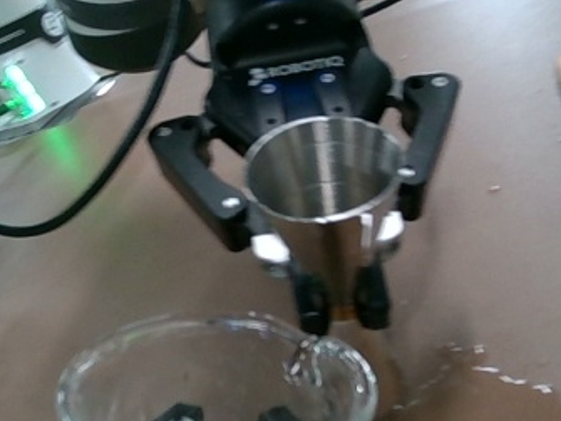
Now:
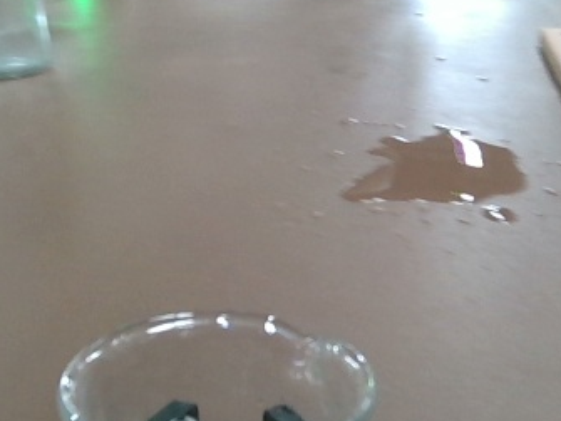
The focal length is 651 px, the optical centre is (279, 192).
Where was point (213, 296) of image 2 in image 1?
out of view
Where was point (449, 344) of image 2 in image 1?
out of view
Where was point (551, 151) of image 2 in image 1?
out of view
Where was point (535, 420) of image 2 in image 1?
out of view
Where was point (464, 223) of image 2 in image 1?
out of view
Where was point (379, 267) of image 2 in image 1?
out of view
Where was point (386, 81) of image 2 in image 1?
hidden
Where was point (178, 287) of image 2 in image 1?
out of view
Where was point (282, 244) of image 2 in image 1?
out of view
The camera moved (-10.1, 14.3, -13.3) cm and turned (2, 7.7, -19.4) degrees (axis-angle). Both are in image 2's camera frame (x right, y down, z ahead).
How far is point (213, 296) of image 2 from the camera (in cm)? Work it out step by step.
In image 1: out of view, so can't triangulate
Depth ≈ 26.4 cm
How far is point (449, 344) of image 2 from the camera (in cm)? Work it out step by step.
In image 1: out of view, so can't triangulate
Depth ≈ 23.5 cm
